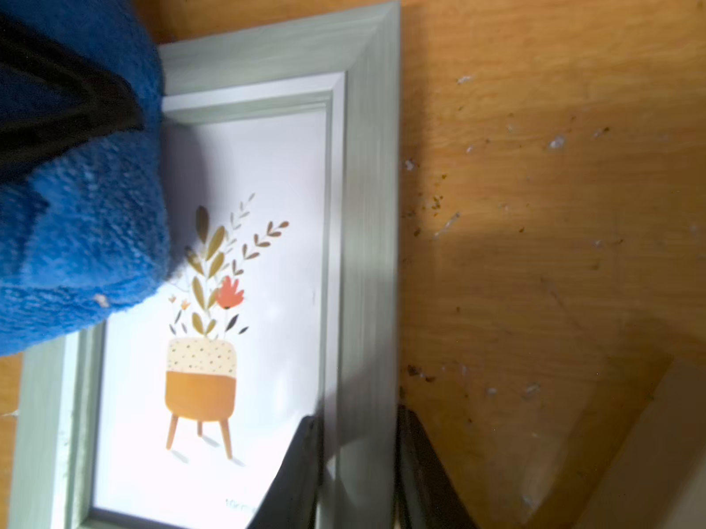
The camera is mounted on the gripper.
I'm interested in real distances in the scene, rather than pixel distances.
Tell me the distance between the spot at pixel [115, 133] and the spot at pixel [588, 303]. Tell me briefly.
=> They're about 15.0 centimetres apart.
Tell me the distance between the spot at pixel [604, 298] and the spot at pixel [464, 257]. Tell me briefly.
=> They're about 4.1 centimetres apart.
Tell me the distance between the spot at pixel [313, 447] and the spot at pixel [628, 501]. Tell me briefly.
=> They're about 8.3 centimetres apart.
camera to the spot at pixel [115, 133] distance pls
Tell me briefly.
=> The spot at pixel [115, 133] sits about 8.5 centimetres away.
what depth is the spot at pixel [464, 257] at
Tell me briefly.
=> I'd say 10.0 centimetres.
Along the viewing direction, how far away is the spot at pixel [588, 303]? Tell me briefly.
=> It's 9.3 centimetres away.
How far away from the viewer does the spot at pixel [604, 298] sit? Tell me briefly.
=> It's 9.2 centimetres away.
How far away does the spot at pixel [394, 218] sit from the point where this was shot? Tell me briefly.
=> That's 9.0 centimetres.
